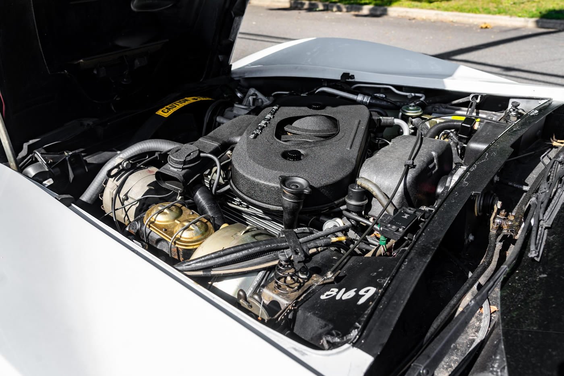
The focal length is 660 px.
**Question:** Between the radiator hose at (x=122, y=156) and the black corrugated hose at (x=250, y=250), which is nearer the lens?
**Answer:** The black corrugated hose

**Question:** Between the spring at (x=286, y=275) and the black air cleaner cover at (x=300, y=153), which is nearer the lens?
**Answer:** The spring

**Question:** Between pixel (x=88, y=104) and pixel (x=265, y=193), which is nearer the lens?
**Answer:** Pixel (x=265, y=193)

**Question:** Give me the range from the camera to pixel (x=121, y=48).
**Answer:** 2.05 m

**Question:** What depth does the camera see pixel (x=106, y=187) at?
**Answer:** 1.89 m

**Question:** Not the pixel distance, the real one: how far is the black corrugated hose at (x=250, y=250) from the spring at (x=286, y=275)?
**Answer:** 0.11 m

